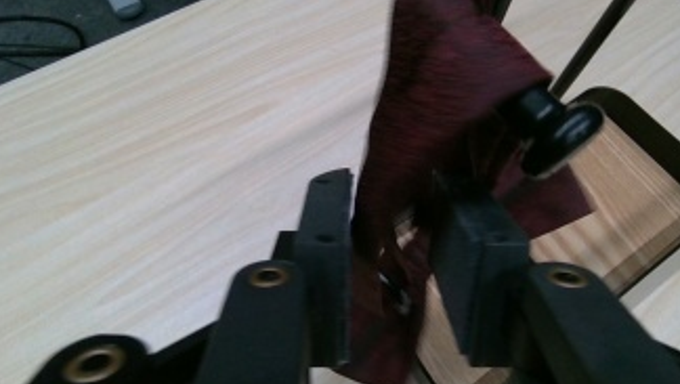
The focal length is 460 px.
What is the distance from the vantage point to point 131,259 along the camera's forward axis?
25.6 centimetres

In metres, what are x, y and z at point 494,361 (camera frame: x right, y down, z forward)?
(0.030, 0.033, 0.085)

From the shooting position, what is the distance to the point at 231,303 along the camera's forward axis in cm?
7.0

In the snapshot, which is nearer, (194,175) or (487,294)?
(487,294)

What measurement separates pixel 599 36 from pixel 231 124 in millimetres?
211

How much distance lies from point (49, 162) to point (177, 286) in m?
0.12

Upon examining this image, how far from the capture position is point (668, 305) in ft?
0.78

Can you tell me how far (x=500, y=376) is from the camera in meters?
0.22

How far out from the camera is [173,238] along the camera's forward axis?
0.857 ft

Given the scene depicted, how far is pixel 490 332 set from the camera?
0.274ft

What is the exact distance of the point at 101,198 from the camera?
0.27 m

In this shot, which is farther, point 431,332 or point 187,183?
point 187,183

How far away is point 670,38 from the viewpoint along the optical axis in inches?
12.99

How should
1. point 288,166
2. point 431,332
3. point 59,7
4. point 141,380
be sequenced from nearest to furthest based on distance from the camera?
point 141,380 → point 431,332 → point 288,166 → point 59,7

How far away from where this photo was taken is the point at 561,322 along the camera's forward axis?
2.48 inches

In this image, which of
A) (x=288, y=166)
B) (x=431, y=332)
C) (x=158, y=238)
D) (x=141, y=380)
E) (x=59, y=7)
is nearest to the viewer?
(x=141, y=380)

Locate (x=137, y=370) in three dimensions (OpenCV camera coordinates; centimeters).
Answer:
(-2.7, 2.4, 6.1)

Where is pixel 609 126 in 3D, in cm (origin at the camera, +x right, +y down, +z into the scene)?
(17.0, -4.1, 28.0)

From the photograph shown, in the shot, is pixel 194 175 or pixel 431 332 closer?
pixel 431 332

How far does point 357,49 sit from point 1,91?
240 millimetres

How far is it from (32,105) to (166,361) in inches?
12.05

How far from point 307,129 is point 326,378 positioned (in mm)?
152

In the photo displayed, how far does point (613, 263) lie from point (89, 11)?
56.29 inches
